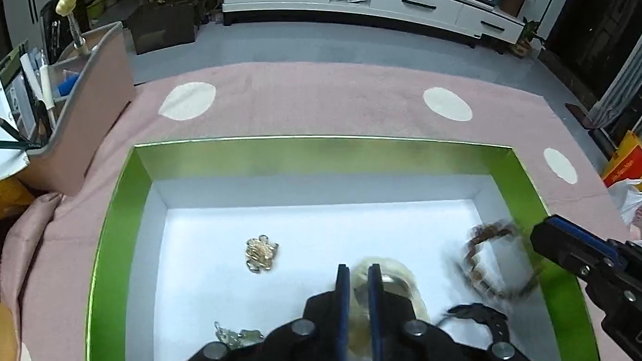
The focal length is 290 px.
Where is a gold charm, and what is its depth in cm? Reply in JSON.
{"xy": [261, 252], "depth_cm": 17.9}
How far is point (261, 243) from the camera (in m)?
0.18
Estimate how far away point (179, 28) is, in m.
1.05
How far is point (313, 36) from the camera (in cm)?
132.7
